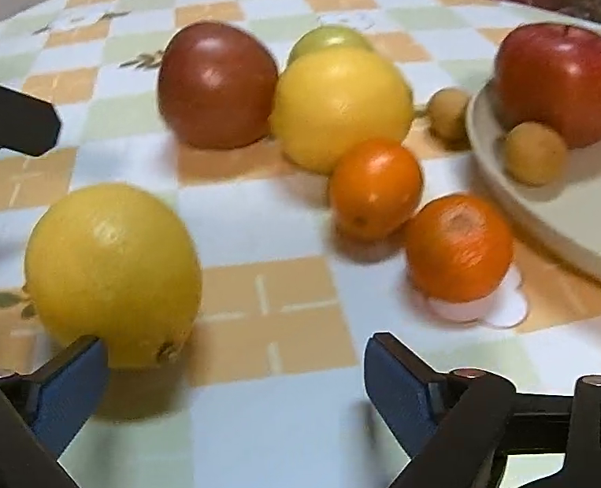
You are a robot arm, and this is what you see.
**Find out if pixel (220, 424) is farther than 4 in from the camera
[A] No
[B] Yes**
B

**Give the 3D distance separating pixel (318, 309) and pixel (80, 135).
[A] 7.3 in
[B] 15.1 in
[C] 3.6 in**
A

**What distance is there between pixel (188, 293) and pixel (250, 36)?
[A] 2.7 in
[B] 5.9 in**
B

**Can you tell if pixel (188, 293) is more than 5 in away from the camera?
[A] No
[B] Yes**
B

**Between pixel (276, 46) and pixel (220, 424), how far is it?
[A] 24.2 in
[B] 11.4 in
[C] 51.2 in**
B

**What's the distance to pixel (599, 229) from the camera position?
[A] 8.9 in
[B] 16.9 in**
A

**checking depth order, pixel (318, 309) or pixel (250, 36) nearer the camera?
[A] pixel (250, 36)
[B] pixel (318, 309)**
B

